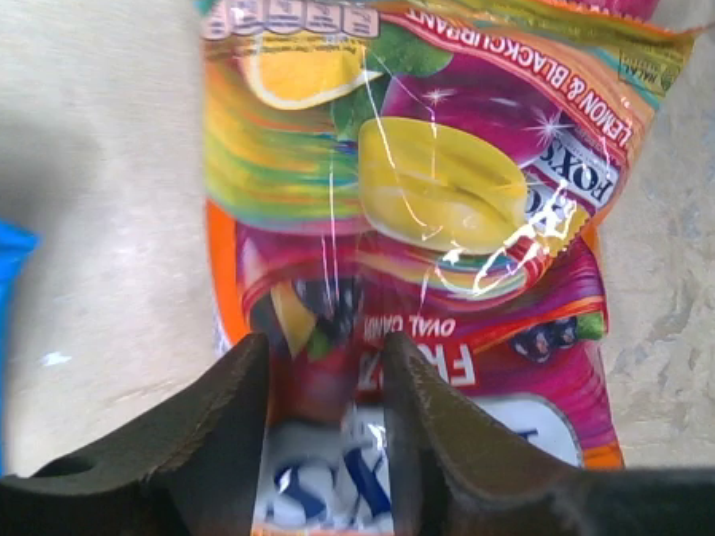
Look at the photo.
The vector from the surface at <398, 18> to the surface at <183, 94> has a length of 0.066 m.
The surface at <575, 223> lies at a distance from the surface at <255, 143> of about 0.084 m.
The camera sees the surface at <575, 223> at a depth of 0.160 m.
Comparing the surface at <183, 94> with the surface at <448, 77>, the nearer to the camera is the surface at <448, 77>.
